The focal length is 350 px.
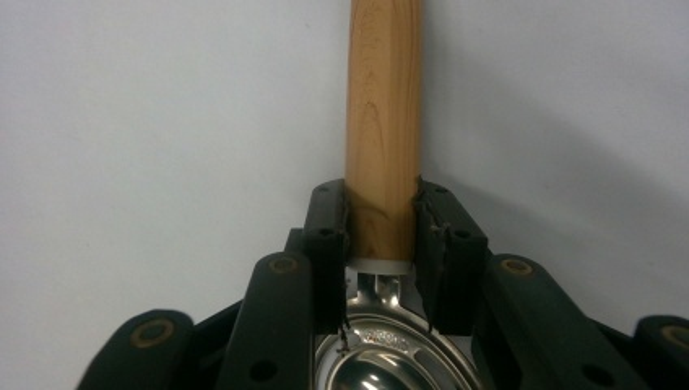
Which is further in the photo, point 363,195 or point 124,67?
point 124,67

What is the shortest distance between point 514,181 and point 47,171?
0.583 feet

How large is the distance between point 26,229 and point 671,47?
0.237 metres

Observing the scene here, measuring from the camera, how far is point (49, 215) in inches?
5.63

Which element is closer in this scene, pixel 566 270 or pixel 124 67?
pixel 566 270

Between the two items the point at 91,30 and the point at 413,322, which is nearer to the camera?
the point at 413,322

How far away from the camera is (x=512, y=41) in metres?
0.109

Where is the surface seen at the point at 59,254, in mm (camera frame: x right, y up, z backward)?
(-115, -24, -142)

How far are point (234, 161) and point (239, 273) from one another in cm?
4.1

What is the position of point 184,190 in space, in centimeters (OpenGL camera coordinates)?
(-5.9, 0.2, -13.1)

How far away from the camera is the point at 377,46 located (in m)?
0.088

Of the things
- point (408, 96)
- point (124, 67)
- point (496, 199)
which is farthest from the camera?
point (124, 67)

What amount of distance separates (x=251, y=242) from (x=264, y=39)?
0.238 ft

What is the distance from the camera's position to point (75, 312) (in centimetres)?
14.1

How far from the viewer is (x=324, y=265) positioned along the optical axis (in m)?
0.077

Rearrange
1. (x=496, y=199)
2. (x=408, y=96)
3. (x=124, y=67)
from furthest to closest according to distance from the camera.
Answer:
(x=124, y=67), (x=496, y=199), (x=408, y=96)

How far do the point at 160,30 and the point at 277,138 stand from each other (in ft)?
0.210

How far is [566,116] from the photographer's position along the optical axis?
0.106m

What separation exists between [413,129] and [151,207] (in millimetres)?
103

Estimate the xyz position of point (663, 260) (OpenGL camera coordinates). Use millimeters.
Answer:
(93, -19, -102)

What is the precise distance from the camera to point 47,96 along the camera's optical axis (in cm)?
14.3

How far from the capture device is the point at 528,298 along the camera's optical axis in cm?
6.2

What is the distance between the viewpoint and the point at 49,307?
14.3 centimetres
